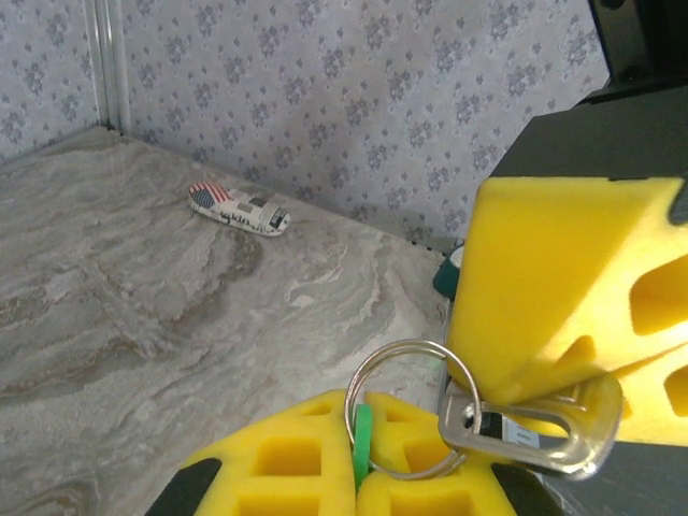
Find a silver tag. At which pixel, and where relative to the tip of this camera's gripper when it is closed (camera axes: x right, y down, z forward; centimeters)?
(538, 430), offset (2.8, -0.9, -2.9)

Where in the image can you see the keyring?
(400,345)

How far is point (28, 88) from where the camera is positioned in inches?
26.39

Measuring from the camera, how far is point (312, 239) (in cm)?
69.0

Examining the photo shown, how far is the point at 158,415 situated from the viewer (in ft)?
1.355

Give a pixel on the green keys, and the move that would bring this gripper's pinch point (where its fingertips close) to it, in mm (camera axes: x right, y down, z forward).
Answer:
[362,449], offset (1, -5, -26)

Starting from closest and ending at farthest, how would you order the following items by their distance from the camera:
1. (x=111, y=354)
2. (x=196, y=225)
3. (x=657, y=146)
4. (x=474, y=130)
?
(x=657, y=146)
(x=111, y=354)
(x=196, y=225)
(x=474, y=130)

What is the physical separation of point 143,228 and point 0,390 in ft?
0.910

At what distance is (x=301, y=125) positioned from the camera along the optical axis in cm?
77.1

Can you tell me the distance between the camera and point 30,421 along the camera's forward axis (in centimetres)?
38.1

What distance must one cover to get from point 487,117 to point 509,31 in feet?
0.410

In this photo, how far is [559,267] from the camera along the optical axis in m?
0.061

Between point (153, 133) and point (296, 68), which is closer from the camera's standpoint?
point (296, 68)

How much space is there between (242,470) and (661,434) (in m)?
0.067

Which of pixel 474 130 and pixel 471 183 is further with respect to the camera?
pixel 471 183

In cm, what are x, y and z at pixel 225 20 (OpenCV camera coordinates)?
(-20.8, -39.9, 70.2)

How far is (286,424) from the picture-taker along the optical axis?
7.5 cm

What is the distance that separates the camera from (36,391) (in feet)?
1.317

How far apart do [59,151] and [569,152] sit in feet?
2.766

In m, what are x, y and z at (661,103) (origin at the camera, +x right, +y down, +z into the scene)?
(0.053, -0.026, 0.070)
